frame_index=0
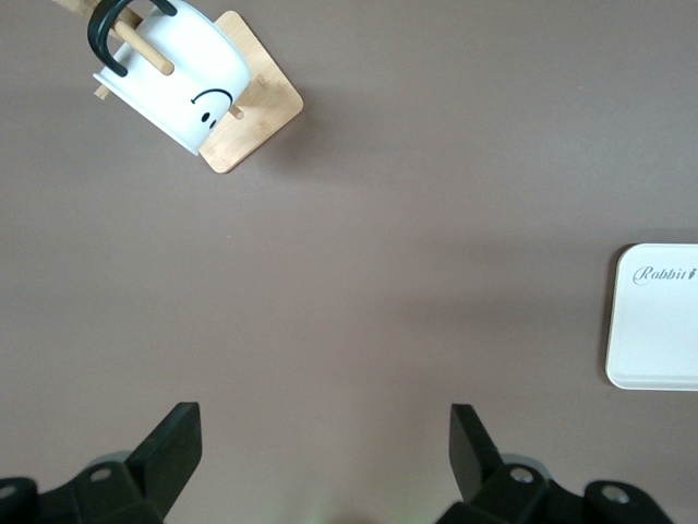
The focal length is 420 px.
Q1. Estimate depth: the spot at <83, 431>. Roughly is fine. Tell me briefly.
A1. Depth: 69 centimetres.

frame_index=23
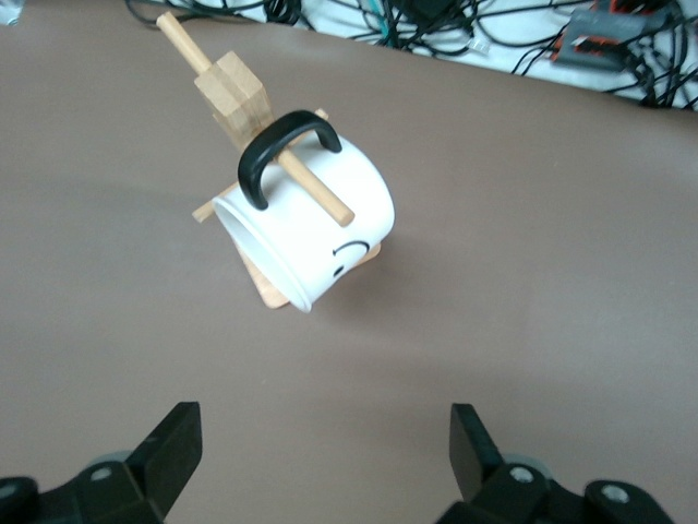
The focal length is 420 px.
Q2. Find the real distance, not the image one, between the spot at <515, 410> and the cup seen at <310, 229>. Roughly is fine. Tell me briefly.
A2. roughly 41 centimetres

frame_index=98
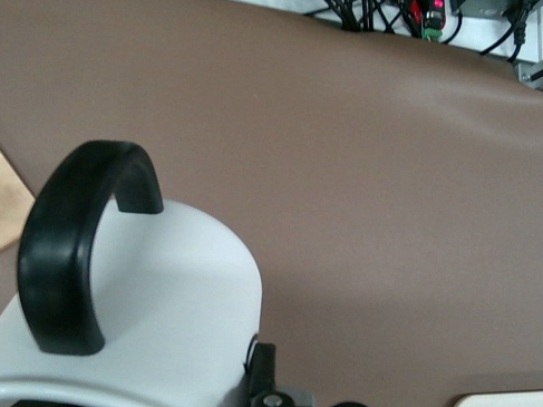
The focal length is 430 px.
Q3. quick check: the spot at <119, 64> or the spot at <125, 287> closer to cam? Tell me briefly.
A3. The closer one is the spot at <125, 287>.

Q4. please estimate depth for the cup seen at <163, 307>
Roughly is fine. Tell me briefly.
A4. Depth: 13 centimetres.

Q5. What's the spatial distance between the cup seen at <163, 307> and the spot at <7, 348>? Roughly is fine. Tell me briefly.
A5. Estimated: 4 centimetres.

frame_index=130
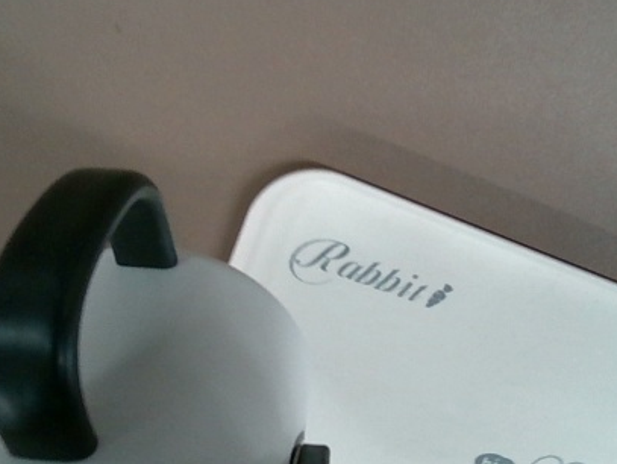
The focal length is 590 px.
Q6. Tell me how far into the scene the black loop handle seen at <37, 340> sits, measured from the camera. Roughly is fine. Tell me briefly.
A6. Somewhere near 9 centimetres.

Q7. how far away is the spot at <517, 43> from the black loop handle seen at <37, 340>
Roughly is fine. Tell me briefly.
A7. Just about 25 centimetres.

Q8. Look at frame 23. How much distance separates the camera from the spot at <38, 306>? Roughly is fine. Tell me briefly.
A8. 52 centimetres or so.

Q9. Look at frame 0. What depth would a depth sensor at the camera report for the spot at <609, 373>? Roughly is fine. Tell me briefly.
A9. Looks like 63 centimetres.

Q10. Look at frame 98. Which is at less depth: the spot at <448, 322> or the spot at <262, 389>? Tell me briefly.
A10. The closer one is the spot at <262, 389>.

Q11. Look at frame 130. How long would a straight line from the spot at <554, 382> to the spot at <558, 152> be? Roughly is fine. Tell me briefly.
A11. Around 14 centimetres, point to point.

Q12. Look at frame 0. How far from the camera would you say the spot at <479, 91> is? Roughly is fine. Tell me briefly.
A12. It's about 58 centimetres away.

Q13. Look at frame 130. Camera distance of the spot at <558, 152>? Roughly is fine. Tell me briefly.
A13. 29 centimetres from the camera.

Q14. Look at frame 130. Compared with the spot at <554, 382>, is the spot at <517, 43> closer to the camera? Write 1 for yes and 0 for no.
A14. 1

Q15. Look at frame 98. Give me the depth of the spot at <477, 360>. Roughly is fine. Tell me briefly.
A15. It's 52 centimetres away.

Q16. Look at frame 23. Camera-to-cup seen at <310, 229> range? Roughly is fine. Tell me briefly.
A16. Close to 25 centimetres.

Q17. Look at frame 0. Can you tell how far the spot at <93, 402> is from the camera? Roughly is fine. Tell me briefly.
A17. The depth is 68 centimetres.

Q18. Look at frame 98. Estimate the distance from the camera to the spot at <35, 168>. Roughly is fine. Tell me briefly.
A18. Close to 44 centimetres.

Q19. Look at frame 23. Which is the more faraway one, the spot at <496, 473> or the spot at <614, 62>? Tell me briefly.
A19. The spot at <614, 62> is further away.

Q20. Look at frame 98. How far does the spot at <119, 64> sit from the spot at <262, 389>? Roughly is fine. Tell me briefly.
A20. That's roughly 44 centimetres.

